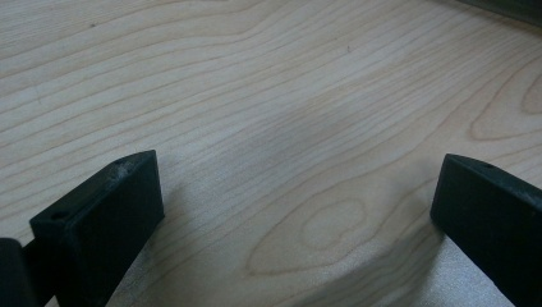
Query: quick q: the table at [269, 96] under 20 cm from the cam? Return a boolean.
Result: true
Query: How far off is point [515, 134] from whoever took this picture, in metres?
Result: 0.109 m
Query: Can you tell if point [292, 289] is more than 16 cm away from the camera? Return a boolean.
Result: false
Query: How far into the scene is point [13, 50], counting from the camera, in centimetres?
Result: 12.5 cm
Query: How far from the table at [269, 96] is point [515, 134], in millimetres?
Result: 100 mm
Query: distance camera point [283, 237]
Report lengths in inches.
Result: 3.7 in
